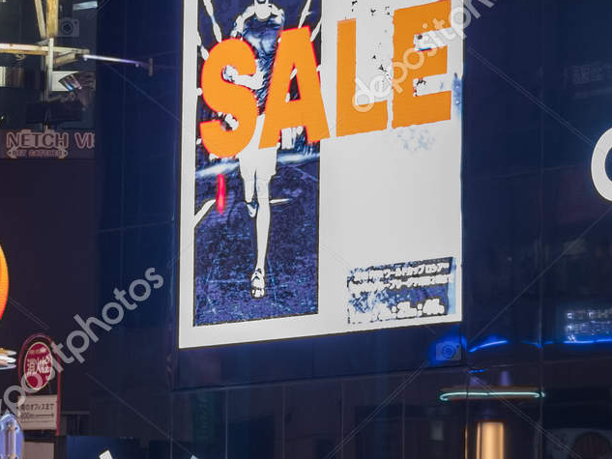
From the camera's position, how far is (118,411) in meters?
33.6

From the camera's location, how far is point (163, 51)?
33814mm

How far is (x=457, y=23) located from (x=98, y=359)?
27.8 feet

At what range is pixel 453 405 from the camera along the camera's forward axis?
94.5ft

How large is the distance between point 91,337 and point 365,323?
21.5ft

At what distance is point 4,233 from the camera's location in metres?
40.1

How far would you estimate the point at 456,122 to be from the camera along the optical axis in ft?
96.0

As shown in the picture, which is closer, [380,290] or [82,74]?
[380,290]

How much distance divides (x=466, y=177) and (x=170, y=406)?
6180 mm

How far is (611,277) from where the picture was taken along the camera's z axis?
27167 mm

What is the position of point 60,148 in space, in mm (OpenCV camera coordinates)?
(-4116, -1363, 39720)

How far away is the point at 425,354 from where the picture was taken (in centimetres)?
2927

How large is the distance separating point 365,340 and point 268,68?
4.21 m

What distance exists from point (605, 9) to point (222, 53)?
6896mm

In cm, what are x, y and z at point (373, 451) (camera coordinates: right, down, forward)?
(85, 279, 2974)

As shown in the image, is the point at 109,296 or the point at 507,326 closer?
the point at 507,326

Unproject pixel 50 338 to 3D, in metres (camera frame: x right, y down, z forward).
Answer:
(-4.03, 1.72, 37.50)

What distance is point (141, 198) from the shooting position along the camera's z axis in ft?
112

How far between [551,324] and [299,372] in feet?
14.2

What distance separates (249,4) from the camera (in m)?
32.3

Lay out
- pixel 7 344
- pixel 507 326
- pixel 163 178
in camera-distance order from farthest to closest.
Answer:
pixel 7 344 → pixel 163 178 → pixel 507 326

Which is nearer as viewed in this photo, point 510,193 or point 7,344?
point 510,193

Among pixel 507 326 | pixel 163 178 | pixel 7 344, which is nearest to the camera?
pixel 507 326
